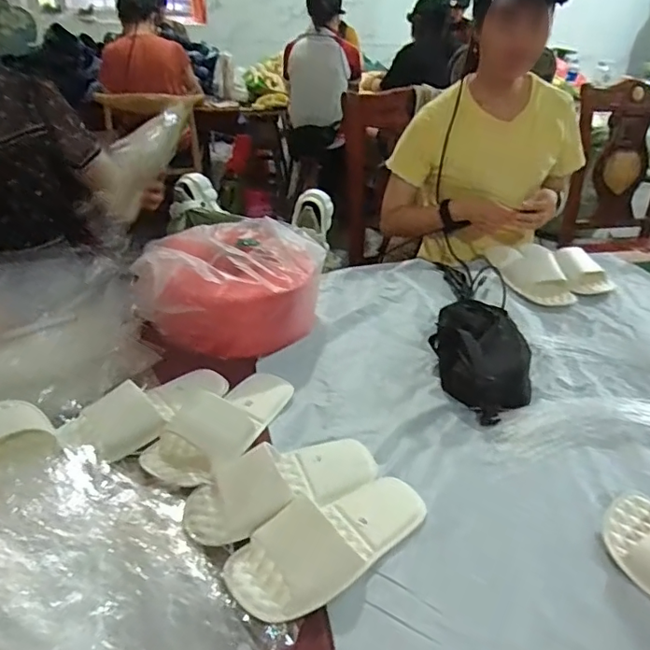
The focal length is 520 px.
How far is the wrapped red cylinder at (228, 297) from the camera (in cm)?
93.6
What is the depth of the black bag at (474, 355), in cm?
80.9
